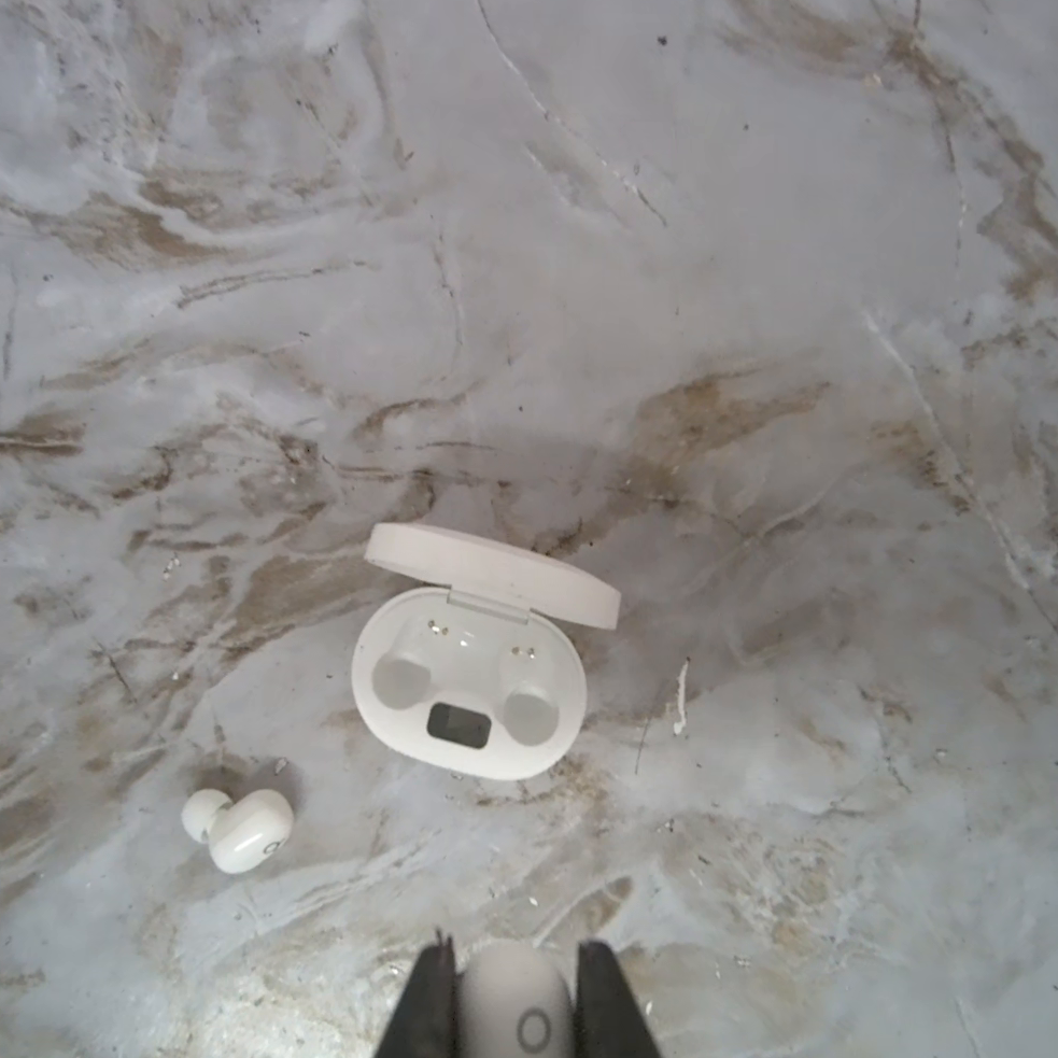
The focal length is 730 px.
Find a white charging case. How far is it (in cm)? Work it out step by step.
Location: (471, 692)
Edges: (368, 624), (585, 688)
Apparent span = √((585 − 368)² + (688 − 624)²) = 226 px
Physical span ≈ 5.7 cm
Depth = focal length × physical span ÷ apparent span = 730 × 5.7 ÷ 226 = 18.4 cm
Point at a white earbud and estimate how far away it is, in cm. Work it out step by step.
Location: (242, 827)
Edges: (213, 789), (270, 855)
Apparent span = √((270 − 213)² + (855 − 789)²) = 87 px
Physical span ≈ 2.2 cm
Depth = focal length × physical span ÷ apparent span = 730 × 2.2 ÷ 87 = 18.5 cm
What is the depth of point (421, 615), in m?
0.18
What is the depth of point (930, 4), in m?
0.22
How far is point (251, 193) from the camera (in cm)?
20.9
